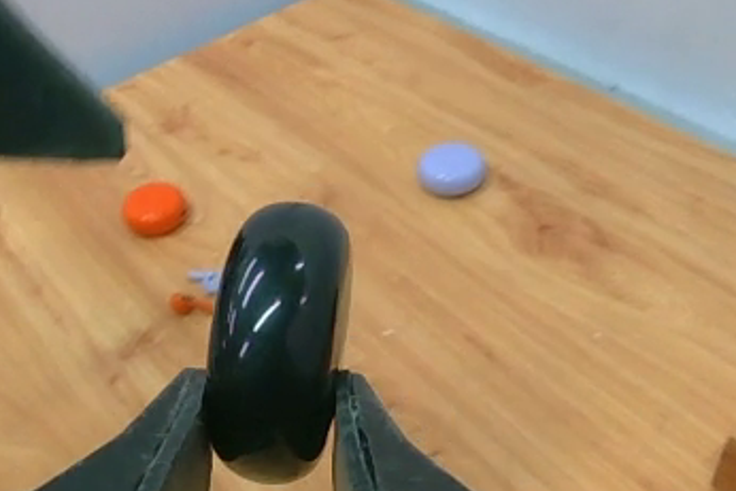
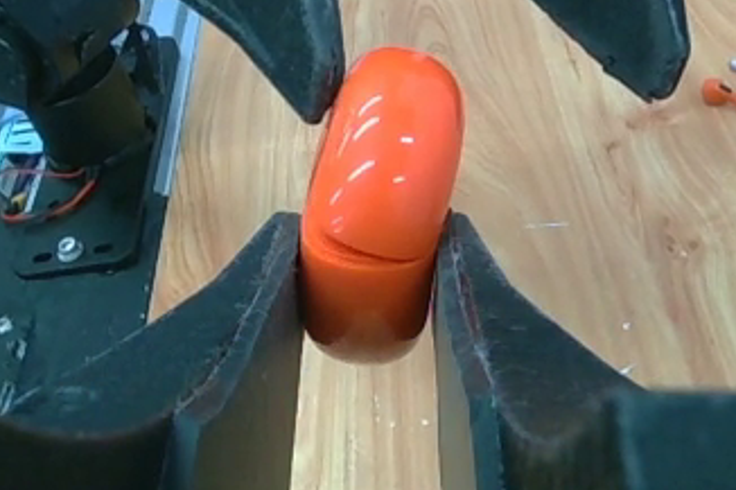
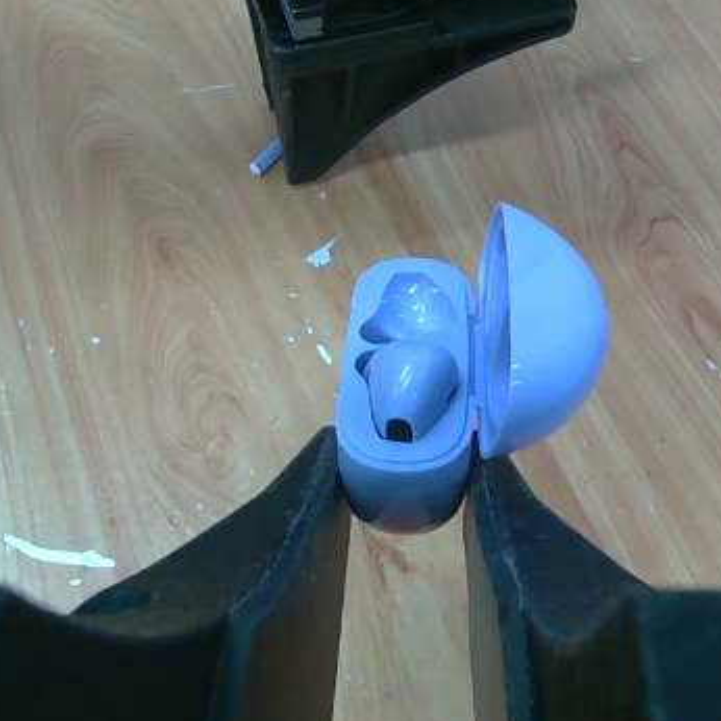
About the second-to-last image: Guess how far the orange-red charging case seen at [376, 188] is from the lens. 0.120 meters.
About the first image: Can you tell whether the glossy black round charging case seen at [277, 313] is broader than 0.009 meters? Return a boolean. true
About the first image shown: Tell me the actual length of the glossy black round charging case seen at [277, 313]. About 0.047 meters, I think.
